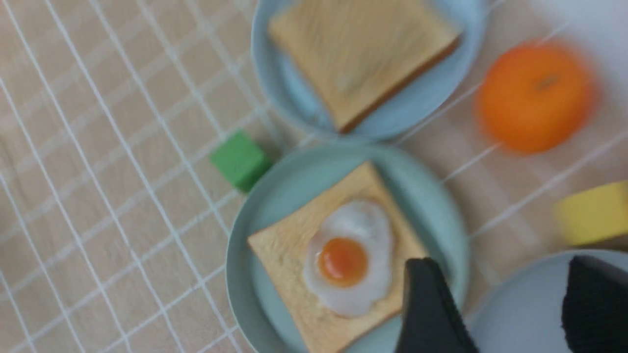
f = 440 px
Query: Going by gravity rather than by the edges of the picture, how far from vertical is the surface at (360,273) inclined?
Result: 77 degrees
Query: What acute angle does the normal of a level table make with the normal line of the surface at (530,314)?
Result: 3 degrees
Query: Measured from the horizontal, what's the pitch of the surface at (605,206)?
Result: 4 degrees
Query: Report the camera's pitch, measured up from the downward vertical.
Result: 15 degrees
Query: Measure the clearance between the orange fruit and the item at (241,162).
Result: 0.164 meters
